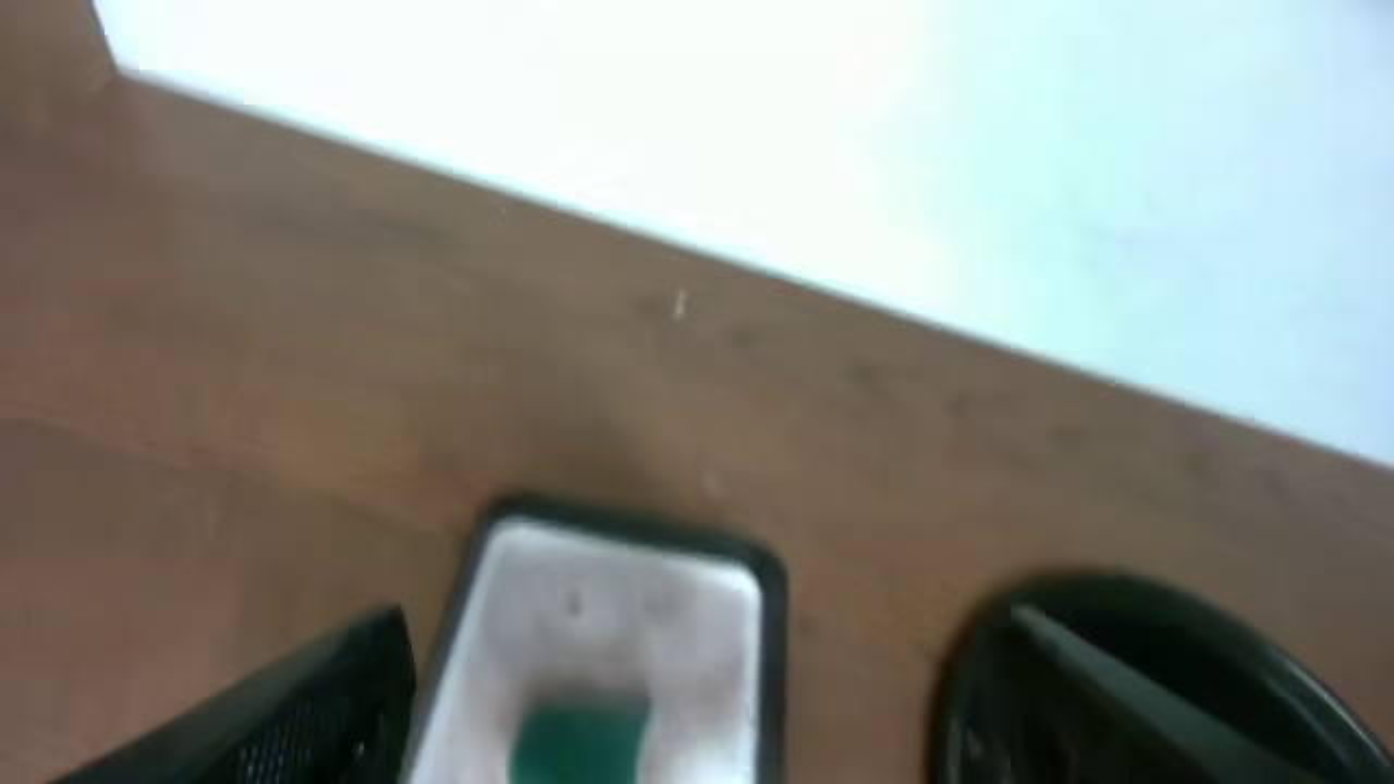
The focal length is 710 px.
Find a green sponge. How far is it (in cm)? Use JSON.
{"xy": [578, 737], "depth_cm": 35.1}
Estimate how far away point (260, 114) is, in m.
0.627
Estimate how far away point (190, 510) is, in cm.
39.4
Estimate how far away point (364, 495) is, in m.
0.427
